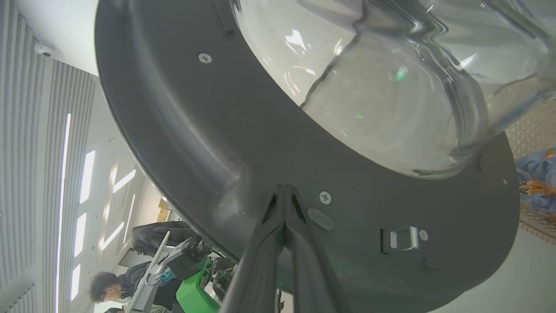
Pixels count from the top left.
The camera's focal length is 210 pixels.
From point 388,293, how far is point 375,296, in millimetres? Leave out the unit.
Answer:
9
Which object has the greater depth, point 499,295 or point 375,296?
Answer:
point 499,295
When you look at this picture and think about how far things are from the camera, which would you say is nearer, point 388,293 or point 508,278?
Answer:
point 388,293
